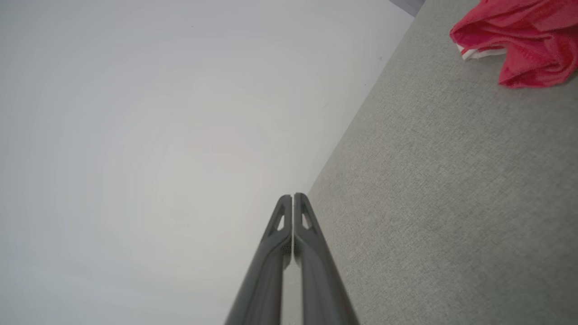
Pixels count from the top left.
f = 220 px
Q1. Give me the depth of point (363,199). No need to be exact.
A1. 27 centimetres

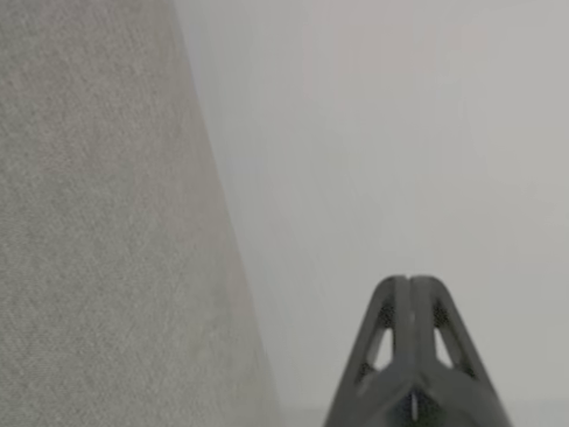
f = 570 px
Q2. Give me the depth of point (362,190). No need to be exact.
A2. 65 centimetres

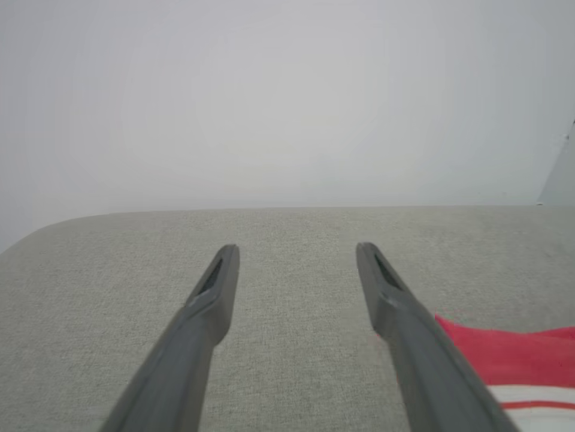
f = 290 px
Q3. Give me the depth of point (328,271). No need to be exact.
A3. 31 centimetres

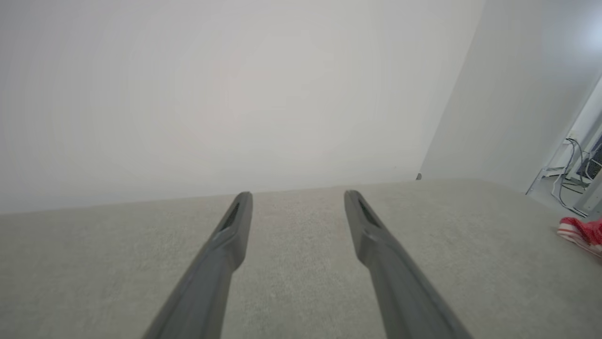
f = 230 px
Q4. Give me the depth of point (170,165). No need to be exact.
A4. 44 centimetres

